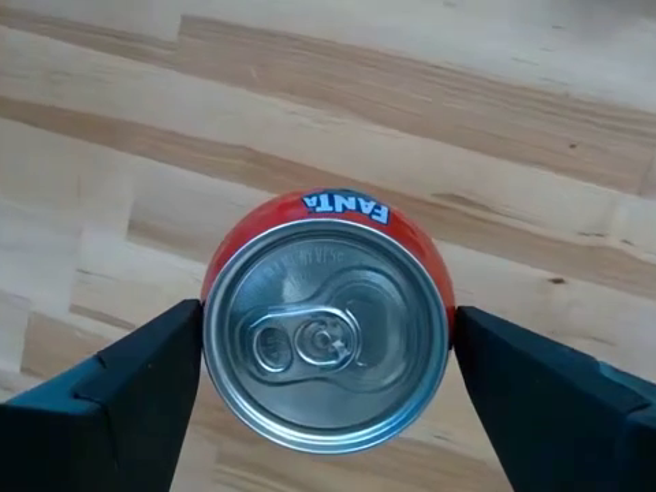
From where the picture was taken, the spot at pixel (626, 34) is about 20.1cm away.
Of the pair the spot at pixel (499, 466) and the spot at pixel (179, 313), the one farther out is the spot at pixel (499, 466).
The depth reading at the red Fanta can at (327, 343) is 9.9cm.
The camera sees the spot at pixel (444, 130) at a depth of 20.9cm.
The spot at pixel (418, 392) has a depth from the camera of 10.1cm.
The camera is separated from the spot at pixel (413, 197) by 21.4cm.
